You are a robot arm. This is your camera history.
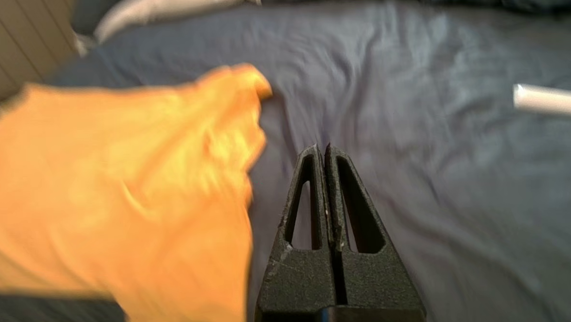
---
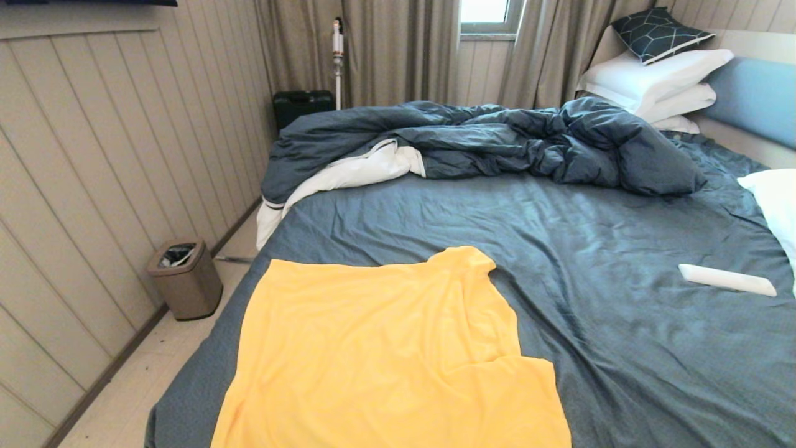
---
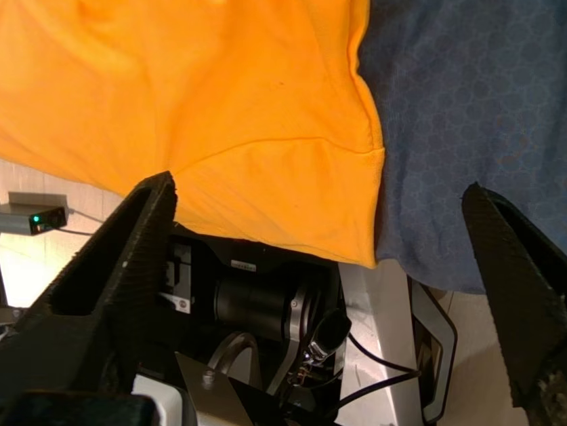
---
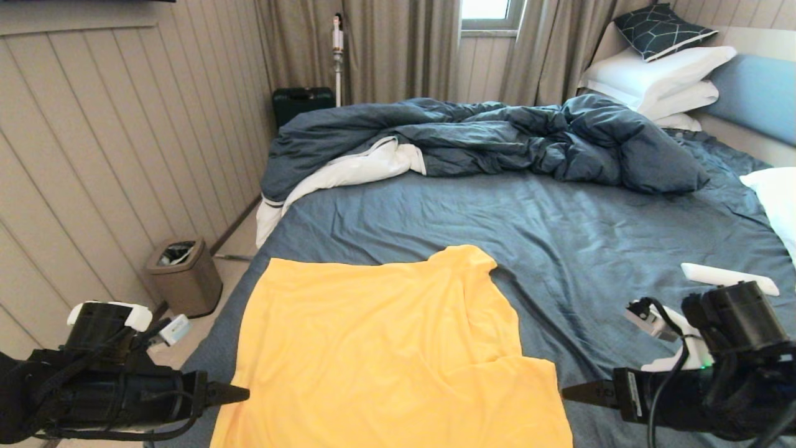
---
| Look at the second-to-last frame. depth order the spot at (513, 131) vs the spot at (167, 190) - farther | spot at (513, 131) |
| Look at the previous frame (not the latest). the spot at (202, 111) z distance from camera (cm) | 21.4 |
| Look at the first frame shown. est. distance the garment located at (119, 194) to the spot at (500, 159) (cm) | 55.3 |
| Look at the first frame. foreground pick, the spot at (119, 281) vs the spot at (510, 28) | spot at (119, 281) |
